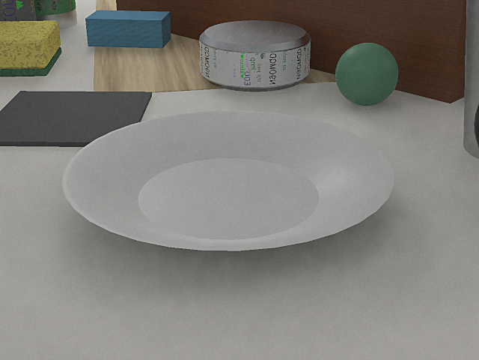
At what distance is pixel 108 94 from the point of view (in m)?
0.51

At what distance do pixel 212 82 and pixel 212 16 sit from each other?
0.13 metres

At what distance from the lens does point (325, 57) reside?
56.1cm

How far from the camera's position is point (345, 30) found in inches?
21.24

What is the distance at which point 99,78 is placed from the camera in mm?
554

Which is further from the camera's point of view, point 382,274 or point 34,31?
point 34,31

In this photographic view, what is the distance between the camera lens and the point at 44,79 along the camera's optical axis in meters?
0.56

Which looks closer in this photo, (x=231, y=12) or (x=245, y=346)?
(x=245, y=346)

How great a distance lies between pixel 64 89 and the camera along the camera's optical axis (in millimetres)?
531

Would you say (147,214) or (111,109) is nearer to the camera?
(147,214)

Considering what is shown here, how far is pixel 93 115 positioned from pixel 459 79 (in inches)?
9.98

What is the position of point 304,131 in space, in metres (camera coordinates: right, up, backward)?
(0.037, 0.028, -0.409)

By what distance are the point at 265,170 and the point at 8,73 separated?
270 millimetres

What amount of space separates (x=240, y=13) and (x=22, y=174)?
0.931ft

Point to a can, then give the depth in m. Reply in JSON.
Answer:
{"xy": [254, 55], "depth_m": 0.506}

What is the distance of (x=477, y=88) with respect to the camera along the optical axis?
395mm

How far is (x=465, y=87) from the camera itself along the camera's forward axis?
410 mm

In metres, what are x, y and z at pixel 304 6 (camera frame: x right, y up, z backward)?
(0.051, 0.137, -0.560)

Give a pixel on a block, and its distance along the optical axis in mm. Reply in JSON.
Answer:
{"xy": [128, 28], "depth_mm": 629}
